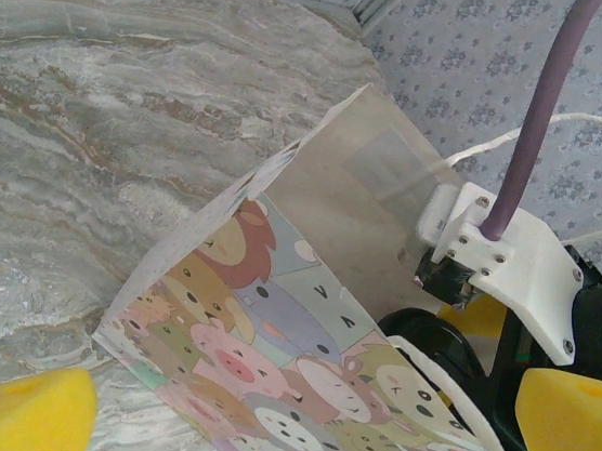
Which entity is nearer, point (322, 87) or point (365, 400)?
point (365, 400)

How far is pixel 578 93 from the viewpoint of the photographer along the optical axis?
642 mm

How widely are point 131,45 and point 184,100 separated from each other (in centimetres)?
8.0

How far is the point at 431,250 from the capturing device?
0.177 m

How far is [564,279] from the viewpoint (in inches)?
7.27

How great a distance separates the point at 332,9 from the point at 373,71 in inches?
5.59

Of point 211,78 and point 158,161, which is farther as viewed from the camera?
point 211,78

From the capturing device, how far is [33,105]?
1.250ft

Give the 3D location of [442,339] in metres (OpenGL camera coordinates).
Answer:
(0.087, -0.070, -0.260)

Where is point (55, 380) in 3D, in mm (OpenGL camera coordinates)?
(-48, -30, -81)

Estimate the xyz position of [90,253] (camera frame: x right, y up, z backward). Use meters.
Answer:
(-0.181, -0.024, -0.362)

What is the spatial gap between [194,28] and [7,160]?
0.971ft

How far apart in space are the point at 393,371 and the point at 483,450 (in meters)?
0.053

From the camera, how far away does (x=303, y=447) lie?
0.266 m

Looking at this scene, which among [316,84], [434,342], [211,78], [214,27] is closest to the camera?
[434,342]

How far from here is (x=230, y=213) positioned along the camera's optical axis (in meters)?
0.172

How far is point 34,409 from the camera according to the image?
73 mm

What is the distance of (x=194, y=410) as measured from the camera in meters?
0.327

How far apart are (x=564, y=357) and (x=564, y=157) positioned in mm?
616

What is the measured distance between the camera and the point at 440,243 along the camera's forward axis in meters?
0.171

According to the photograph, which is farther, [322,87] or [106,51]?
[322,87]

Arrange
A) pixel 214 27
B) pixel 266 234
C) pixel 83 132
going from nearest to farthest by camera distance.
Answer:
pixel 266 234, pixel 83 132, pixel 214 27

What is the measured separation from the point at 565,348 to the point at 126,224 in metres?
0.352
